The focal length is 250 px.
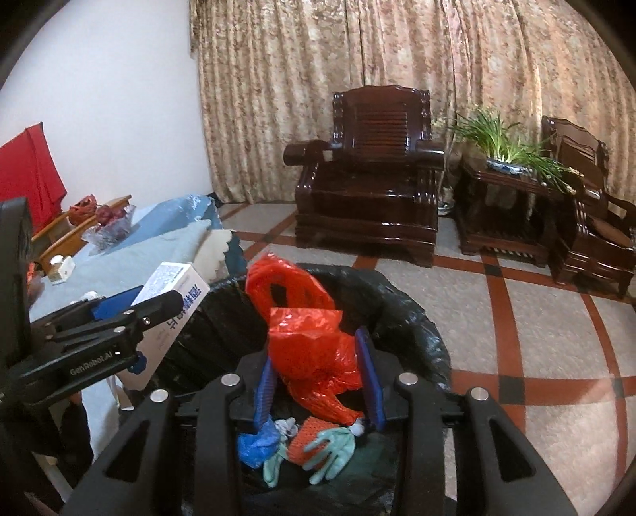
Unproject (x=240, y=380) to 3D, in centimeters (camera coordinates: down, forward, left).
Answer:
(3.7, 7.4, 2.6)

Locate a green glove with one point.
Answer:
(330, 449)

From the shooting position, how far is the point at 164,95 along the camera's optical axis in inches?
61.28

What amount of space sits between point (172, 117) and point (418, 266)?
253.4 cm

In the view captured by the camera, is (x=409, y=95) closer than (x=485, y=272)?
No

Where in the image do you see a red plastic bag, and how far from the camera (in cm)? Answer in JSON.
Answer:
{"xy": [309, 341], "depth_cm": 9.1}

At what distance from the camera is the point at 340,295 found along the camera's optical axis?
0.310m

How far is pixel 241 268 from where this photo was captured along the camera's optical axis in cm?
66.8

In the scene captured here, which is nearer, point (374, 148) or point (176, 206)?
point (176, 206)

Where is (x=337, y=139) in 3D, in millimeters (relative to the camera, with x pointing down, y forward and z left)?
(-942, 1573, -139)

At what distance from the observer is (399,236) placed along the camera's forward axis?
117.5 centimetres

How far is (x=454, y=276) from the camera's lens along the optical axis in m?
1.093

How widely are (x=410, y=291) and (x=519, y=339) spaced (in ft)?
1.821

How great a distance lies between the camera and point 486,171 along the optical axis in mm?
990

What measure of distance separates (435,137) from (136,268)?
1.838 meters

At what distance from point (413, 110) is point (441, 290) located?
1206 millimetres

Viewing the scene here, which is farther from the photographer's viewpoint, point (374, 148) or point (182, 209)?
point (374, 148)

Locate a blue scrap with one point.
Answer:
(256, 441)

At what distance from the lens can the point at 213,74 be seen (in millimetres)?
1756

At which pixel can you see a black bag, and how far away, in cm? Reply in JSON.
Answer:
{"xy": [413, 317], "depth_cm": 23.5}

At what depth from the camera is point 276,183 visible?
2266 mm
